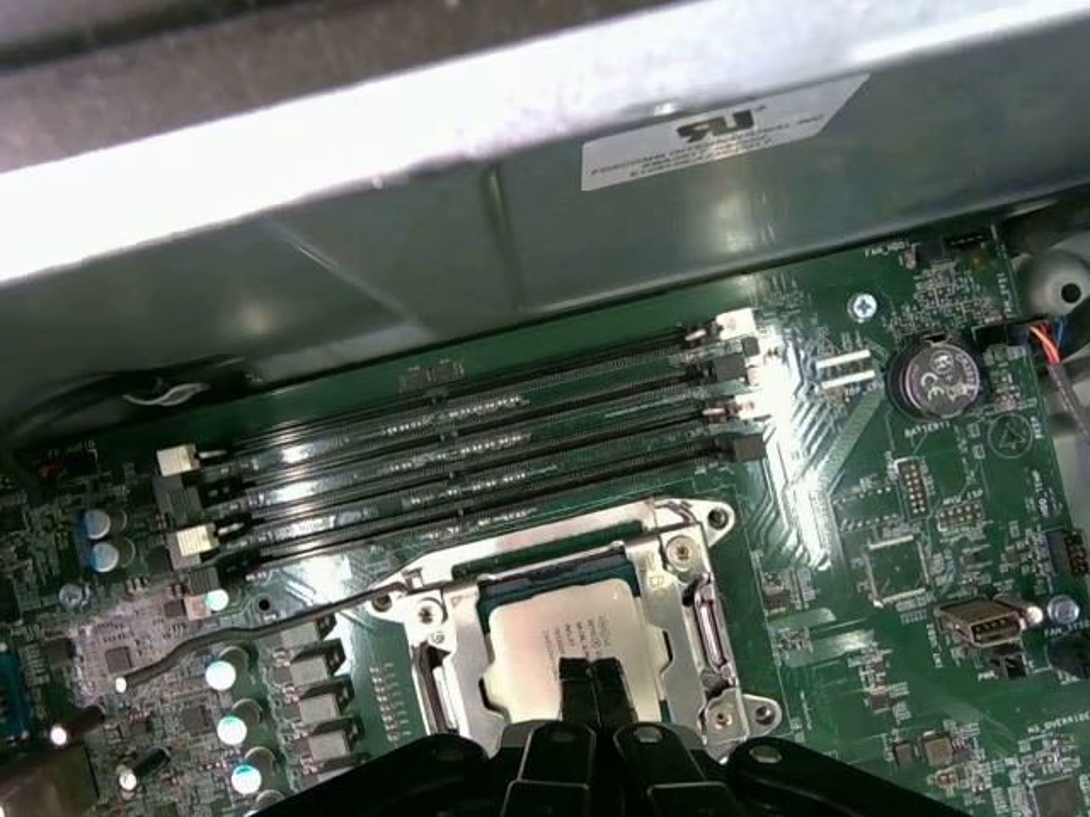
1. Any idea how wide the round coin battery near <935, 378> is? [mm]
24
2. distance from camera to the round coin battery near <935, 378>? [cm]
17.9
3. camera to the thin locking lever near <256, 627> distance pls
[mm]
184
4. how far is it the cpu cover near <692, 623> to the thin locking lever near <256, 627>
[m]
0.118
